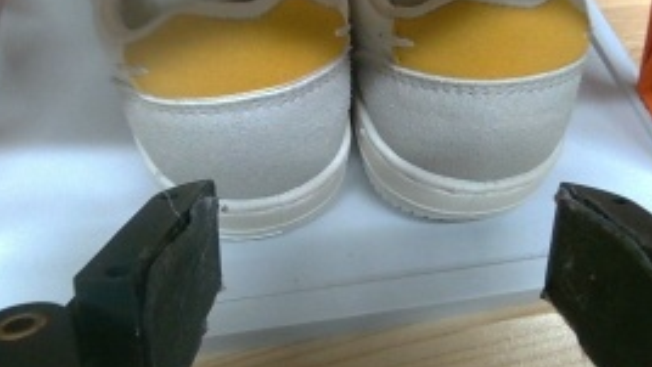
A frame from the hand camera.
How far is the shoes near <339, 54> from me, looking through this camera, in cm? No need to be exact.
12 cm.
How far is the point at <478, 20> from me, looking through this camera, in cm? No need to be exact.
11 cm, roughly.
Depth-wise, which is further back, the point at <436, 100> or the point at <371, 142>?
The point at <371, 142> is the more distant one.
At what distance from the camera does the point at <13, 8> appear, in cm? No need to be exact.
20 cm, roughly.
